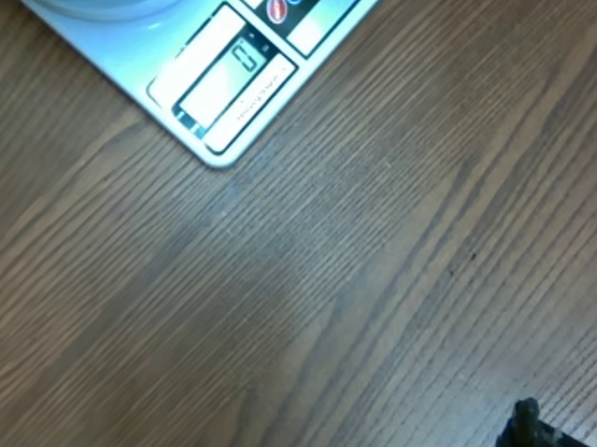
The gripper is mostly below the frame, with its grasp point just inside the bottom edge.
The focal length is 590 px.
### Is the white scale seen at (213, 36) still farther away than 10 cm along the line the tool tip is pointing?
Yep.

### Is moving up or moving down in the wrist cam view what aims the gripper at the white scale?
up

